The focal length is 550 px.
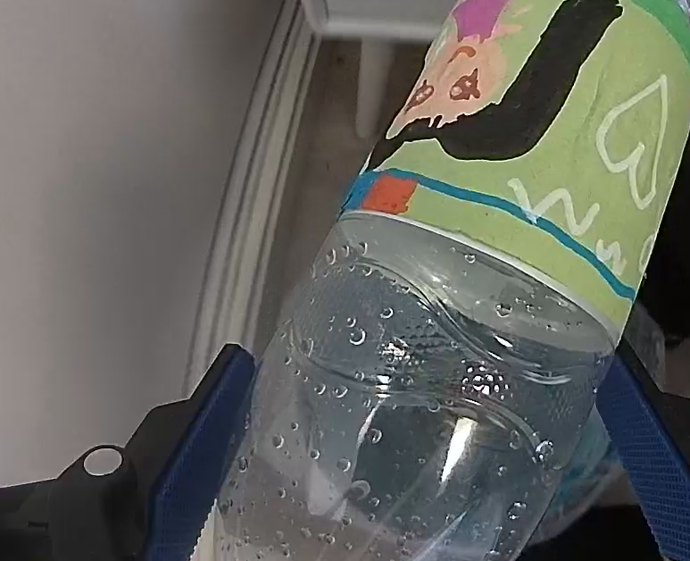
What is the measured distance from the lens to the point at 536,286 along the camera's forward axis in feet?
0.29

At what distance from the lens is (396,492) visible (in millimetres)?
87

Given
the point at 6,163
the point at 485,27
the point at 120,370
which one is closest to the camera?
the point at 485,27

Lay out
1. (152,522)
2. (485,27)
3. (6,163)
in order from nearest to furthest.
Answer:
(152,522) → (485,27) → (6,163)

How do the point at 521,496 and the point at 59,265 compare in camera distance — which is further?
the point at 59,265

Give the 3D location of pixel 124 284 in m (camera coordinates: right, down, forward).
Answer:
(-0.198, 0.008, 0.465)

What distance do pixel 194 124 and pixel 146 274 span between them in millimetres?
165

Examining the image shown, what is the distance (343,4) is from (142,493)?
1.427 feet

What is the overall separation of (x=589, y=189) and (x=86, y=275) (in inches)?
15.97

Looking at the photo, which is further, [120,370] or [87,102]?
[120,370]

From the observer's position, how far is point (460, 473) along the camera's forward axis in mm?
87

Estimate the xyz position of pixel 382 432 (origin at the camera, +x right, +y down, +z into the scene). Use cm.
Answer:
(0.6, 2.5, 8.6)

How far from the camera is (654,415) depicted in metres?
0.08

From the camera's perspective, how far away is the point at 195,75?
525 millimetres

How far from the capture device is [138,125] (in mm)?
447

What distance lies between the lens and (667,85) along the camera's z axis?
91mm

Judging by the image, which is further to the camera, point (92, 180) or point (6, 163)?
point (92, 180)

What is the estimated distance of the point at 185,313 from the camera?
0.59 meters

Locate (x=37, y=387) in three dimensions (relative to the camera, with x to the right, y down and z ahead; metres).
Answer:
(-0.229, 0.084, 0.358)

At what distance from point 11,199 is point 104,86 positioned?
0.13m

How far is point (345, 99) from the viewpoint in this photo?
79.5cm

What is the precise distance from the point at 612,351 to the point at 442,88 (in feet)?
0.20
